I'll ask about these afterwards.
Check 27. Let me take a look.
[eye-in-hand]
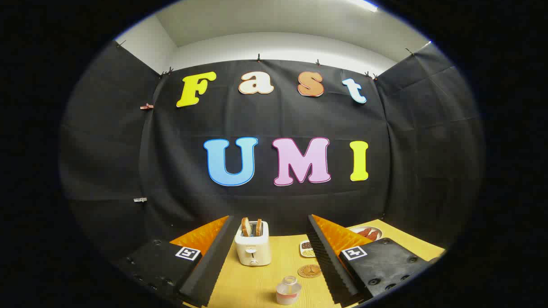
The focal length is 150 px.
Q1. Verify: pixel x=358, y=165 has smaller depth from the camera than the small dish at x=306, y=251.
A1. no

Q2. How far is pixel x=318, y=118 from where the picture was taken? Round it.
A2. 87 cm

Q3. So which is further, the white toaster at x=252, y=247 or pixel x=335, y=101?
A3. pixel x=335, y=101

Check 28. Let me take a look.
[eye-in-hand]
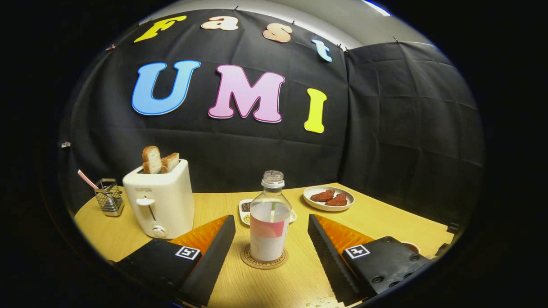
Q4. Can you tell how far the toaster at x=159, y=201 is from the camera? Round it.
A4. 18 cm

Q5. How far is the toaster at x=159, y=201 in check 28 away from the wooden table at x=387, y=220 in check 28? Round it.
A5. 61 cm

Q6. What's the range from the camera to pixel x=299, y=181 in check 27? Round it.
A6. 79 cm

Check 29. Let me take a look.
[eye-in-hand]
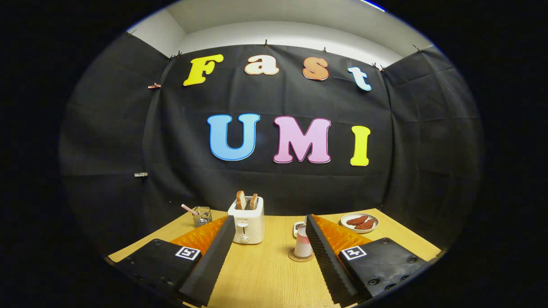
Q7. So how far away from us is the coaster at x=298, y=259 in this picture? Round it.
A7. 35 cm

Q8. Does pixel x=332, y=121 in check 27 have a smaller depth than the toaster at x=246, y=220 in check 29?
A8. no

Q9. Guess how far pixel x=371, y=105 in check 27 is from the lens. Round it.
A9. 97 cm

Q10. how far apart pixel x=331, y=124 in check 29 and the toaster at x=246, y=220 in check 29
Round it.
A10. 75 cm

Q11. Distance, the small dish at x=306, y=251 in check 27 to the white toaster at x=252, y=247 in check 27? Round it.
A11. 25 cm

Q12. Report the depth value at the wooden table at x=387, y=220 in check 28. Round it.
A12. 33 cm

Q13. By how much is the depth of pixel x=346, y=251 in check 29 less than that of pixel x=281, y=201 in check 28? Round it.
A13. 11 cm

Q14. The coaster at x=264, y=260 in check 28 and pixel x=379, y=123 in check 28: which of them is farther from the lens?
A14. pixel x=379, y=123 in check 28

